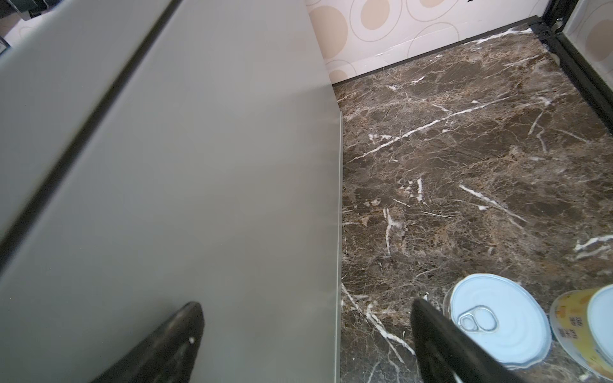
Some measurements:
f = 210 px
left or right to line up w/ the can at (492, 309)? Right
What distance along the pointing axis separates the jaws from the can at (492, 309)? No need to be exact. 8 centimetres
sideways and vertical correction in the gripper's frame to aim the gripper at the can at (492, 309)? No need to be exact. Right: 19 centimetres, down: 11 centimetres
